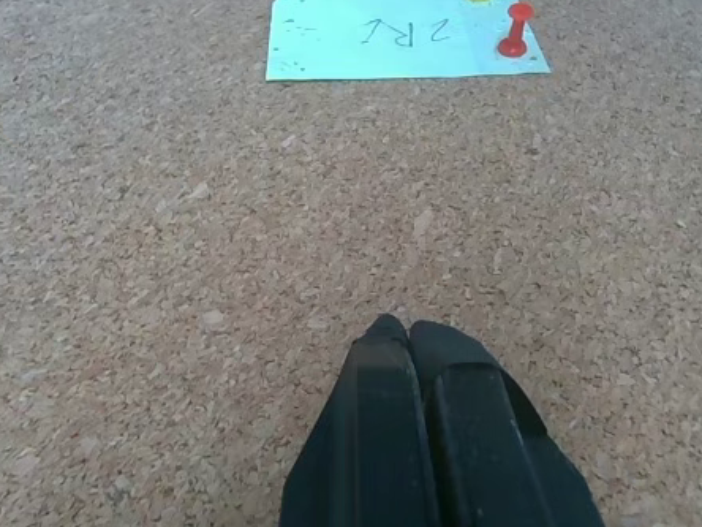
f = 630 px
### Tell me the distance from the camera to the point at 146,399.
Depth: 10.2 centimeters.

### please estimate depth for the point at 691,220
12.7 centimeters.

### Tell me how far into the scene the point at 133,447 sits, measured from the camera.
It's about 9.6 centimeters away.

### Which is farther away in this picture, the point at 410,260 or the point at 446,391?
The point at 410,260 is further away.

### Verify: the point at 16,320 has smaller depth from the camera than the point at 10,32.
yes

### Estimate the distance that separates the point at 146,399 and the point at 10,32.
Close to 14.6 centimeters.

